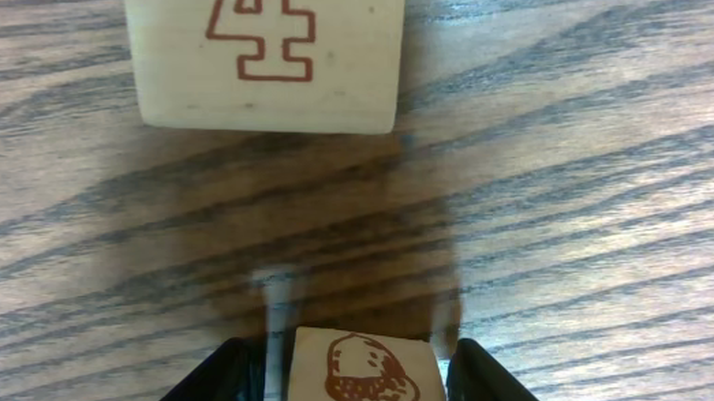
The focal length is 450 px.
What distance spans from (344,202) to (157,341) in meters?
0.06

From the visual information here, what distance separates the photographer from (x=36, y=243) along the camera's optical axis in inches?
3.56

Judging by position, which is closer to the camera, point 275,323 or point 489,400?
point 489,400

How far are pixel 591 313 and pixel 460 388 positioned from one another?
39mm

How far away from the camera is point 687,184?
0.09 meters

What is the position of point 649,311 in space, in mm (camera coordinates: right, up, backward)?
(66, -25, -102)

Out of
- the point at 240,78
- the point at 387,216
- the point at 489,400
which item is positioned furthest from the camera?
the point at 387,216

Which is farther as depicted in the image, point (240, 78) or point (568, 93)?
point (568, 93)

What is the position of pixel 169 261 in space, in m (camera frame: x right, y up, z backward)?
(-0.040, -0.013, -0.092)

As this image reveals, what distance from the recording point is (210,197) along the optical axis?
87 millimetres

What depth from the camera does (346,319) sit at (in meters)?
0.10

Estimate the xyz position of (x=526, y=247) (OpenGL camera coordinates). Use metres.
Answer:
(0.036, -0.010, -0.095)

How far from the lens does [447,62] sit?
0.08 metres

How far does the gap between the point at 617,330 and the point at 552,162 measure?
0.04m

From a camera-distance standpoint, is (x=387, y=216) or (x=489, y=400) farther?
(x=387, y=216)

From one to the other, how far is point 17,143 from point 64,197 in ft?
0.04

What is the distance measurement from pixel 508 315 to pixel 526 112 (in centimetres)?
4.5

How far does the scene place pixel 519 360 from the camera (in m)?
0.10

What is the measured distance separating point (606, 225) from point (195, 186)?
8.5 cm

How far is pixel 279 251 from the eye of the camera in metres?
0.09

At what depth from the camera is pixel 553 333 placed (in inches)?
4.04

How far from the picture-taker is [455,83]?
0.08m

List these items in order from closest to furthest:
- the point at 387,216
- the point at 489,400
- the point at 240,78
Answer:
the point at 240,78 < the point at 489,400 < the point at 387,216
